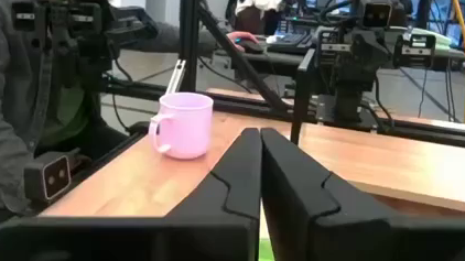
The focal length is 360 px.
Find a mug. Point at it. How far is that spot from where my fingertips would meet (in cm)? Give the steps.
Where the fingertips would meet: pixel (265, 141), depth ≈ 10.9 cm
Mug: pixel (180, 127), depth ≈ 55.1 cm
Forward = object depth - fingertip depth = 55.1 - 10.9 = 44.2 cm
Right of the fingertips ≈ -8.9 cm
Down from the fingertips ≈ 5.4 cm
Distance = √(forward² + right² + down²) = √(44.2² + (-8.9)² + 5.4²) = 45.4 cm
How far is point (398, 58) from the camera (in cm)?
58.1
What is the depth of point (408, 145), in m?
0.587
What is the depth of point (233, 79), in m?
0.929
